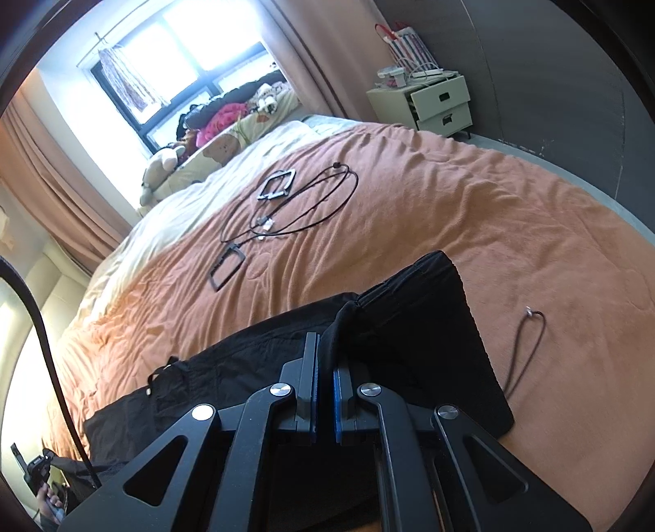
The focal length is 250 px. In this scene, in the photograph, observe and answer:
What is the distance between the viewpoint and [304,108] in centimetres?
115.7

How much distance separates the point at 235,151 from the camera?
3.736 feet

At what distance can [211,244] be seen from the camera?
0.535 metres

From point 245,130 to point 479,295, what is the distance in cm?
129.4

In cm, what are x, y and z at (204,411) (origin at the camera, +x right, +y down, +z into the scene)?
(-3.8, 4.1, 6.7)

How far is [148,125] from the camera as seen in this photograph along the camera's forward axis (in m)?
1.285

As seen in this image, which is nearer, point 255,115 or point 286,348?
point 286,348

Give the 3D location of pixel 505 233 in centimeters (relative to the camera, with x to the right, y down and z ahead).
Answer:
(19.3, -4.8, 23.4)

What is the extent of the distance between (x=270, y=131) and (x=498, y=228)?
121.9 centimetres

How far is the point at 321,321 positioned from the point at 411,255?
12.1 cm

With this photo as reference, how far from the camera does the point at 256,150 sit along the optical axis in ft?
3.042

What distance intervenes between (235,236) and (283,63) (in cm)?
109.9

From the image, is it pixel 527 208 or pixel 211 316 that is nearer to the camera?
pixel 527 208

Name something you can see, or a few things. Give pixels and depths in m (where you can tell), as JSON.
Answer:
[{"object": "black pants", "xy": [409, 311]}, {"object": "orange blanket", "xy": [450, 197], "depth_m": 0.288}]

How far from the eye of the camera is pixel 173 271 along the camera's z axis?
58.1 cm

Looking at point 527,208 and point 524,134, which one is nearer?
point 527,208

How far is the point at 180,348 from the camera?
14.93 inches

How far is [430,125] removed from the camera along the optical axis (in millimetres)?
1035
